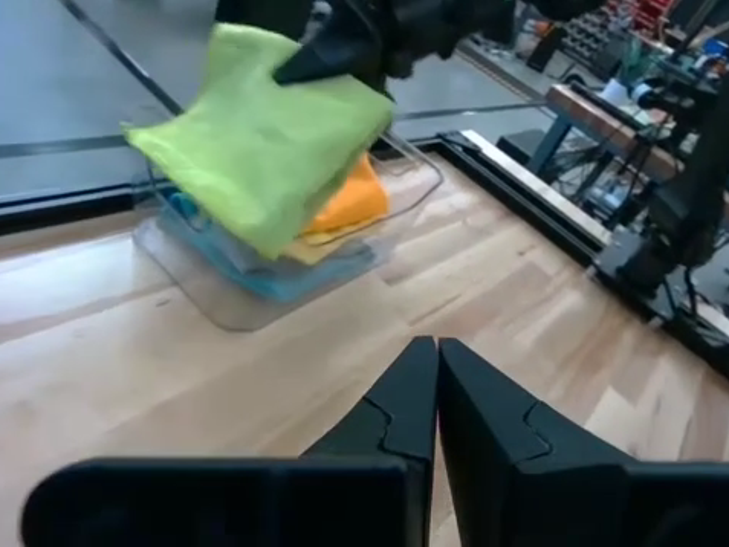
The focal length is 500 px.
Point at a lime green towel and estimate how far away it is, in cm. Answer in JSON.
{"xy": [262, 148], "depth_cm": 33.7}
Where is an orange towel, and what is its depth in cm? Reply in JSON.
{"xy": [356, 205], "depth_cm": 44.5}
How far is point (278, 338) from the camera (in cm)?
39.7
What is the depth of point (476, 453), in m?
0.073
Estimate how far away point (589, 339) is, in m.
0.577
